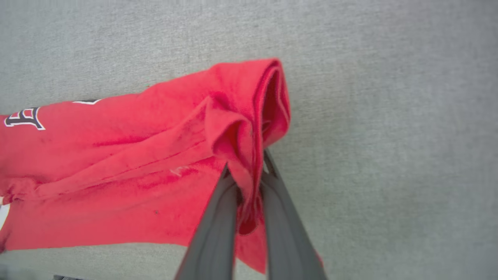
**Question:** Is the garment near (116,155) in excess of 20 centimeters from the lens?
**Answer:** no

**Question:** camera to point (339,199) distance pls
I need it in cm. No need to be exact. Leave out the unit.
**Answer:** 14

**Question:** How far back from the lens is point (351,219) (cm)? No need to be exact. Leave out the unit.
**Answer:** 14

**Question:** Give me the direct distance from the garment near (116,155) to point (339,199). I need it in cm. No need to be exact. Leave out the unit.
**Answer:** 18

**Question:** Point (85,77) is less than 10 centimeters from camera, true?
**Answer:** no

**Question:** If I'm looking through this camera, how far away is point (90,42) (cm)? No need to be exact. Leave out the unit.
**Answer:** 18

